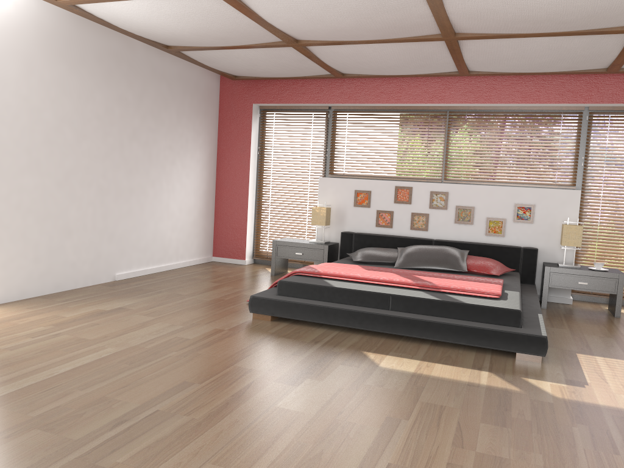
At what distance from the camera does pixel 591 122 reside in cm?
579

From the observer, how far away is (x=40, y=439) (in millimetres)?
2168

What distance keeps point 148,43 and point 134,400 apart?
3790 millimetres

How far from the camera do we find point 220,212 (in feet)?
23.8

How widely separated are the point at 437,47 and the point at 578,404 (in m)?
3.23

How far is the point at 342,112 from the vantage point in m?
6.74

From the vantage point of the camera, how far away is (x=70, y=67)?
478cm

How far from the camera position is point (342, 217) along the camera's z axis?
6.54 metres

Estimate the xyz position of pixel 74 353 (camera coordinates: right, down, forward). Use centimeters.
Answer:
(-142, 71, 323)

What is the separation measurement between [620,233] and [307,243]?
133 inches

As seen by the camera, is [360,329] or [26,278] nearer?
[360,329]

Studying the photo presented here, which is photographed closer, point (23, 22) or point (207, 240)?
point (23, 22)

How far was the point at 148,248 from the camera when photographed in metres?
6.02

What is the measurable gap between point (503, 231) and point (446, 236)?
1.99 ft

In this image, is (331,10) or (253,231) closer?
(331,10)

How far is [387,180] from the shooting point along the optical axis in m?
6.63

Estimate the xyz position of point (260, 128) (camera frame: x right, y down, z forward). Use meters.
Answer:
(-0.68, -1.40, 7.19)

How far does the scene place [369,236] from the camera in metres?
6.24

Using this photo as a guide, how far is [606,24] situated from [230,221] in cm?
479

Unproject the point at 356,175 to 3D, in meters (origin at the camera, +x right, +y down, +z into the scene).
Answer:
(0.55, -0.73, 6.72)

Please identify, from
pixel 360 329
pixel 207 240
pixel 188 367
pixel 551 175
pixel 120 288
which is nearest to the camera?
pixel 188 367

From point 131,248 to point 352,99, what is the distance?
308 cm

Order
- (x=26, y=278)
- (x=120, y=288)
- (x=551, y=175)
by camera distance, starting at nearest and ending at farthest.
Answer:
(x=26, y=278), (x=120, y=288), (x=551, y=175)
